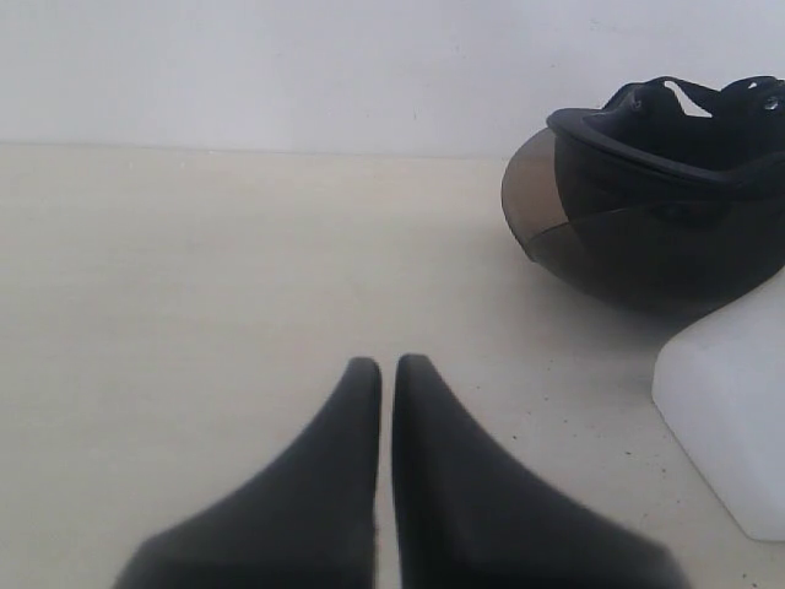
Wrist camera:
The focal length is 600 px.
**Checking alignment with the black helmet at (650, 203): does the arm go left or right?
Options: left | right**
right

**how far do the fingers have to go forward to get to the black helmet at (650, 203)
Options: 6.2 inches | 8.8 inches | 4.4 inches | 12.5 inches**
8.8 inches

